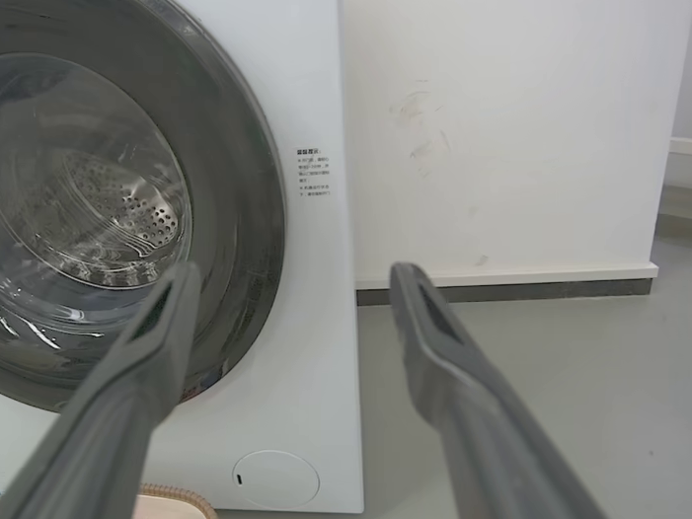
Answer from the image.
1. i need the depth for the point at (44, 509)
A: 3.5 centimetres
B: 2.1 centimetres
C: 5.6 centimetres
C: 5.6 centimetres
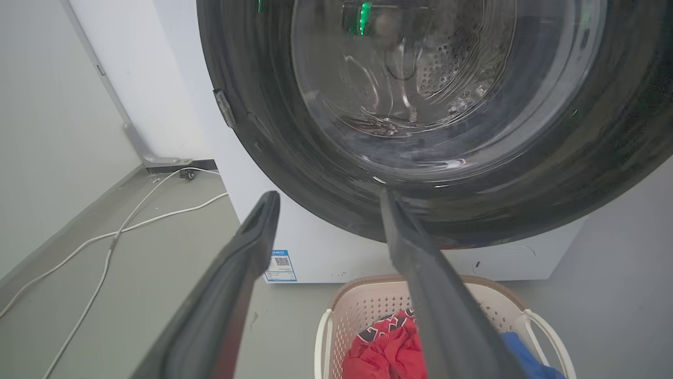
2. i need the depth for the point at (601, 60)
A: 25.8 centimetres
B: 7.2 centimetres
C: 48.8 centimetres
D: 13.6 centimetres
A: 25.8 centimetres
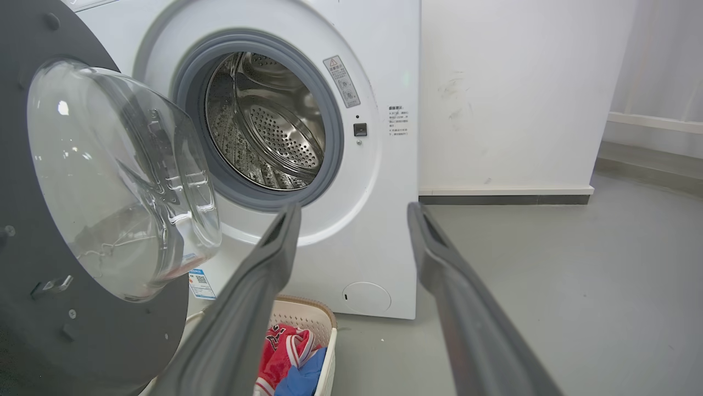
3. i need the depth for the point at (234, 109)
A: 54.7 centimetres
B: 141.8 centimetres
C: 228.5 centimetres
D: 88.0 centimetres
D: 88.0 centimetres
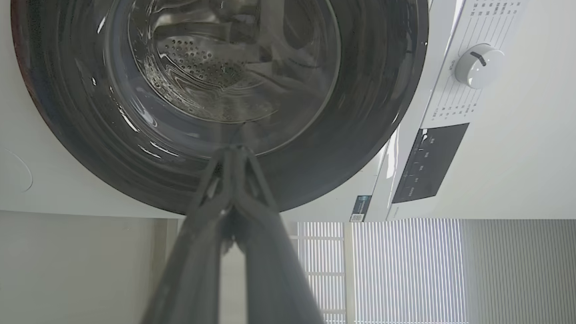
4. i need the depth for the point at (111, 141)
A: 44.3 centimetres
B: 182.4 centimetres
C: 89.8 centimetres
A: 44.3 centimetres
